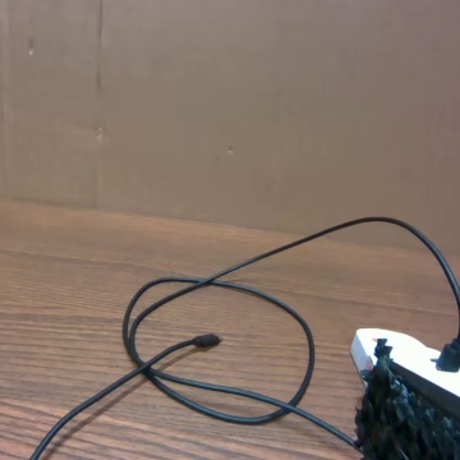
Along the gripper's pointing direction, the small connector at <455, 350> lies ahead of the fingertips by 15.2 cm.
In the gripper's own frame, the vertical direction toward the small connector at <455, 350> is down.
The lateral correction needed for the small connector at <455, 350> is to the right.
